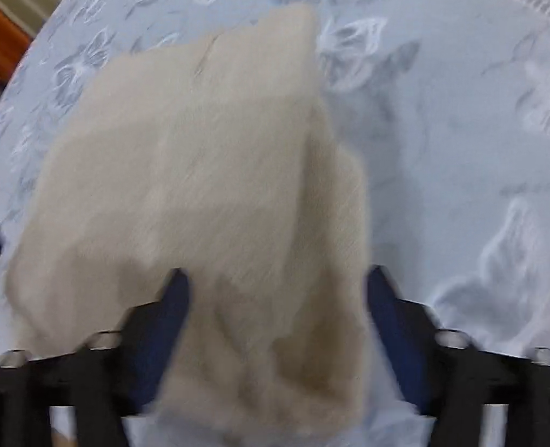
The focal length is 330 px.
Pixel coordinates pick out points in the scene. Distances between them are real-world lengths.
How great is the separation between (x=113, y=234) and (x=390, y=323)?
0.450 feet

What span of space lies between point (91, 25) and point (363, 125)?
0.492 metres

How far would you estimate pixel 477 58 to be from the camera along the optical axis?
193 millimetres

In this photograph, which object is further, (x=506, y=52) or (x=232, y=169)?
(x=506, y=52)

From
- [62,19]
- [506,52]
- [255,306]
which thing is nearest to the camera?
[255,306]

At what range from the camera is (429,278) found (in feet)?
0.558

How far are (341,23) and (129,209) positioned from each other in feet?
0.736

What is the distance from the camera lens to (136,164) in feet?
0.558

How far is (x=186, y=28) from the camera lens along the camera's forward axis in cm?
31.3

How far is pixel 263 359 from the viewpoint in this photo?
5.18 inches

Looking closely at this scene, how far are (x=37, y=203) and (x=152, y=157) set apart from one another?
0.345 ft

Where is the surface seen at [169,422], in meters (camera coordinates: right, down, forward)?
(-0.071, 0.138, 0.193)

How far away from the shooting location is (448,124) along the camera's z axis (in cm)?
19.0

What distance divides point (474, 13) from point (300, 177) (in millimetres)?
228

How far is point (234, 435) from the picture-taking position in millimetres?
178

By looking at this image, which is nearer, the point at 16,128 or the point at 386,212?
the point at 386,212

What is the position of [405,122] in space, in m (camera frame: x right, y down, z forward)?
(0.085, -0.065, 0.200)

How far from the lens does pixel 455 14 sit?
0.209 m

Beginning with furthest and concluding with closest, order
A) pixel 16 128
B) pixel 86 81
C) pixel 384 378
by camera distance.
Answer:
pixel 16 128 > pixel 86 81 > pixel 384 378

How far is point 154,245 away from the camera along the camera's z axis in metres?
0.153

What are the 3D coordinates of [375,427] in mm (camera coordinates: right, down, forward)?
(54, 115, 155)

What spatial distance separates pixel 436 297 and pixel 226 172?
0.424ft
